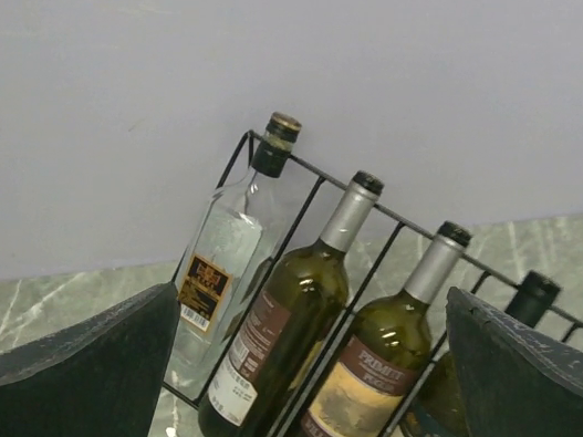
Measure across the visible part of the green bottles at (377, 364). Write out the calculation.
Physical size ≈ 6.8 cm
Edge pixels: (344, 345), (413, 386)
Size in pixels = √((413 - 344)² + (386 - 345)²) = 80 px
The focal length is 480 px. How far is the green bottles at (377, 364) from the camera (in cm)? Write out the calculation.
Distance from the camera = focal length × physical size / size in pixels = 480 × 6.8 / 80 = 40.8 cm
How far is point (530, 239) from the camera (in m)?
0.710
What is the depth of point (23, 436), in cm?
7.5
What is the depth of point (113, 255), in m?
0.569
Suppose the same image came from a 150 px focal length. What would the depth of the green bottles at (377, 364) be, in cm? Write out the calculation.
Distance from the camera = focal length × physical size / size in pixels = 150 × 6.8 / 80 = 12.8 cm
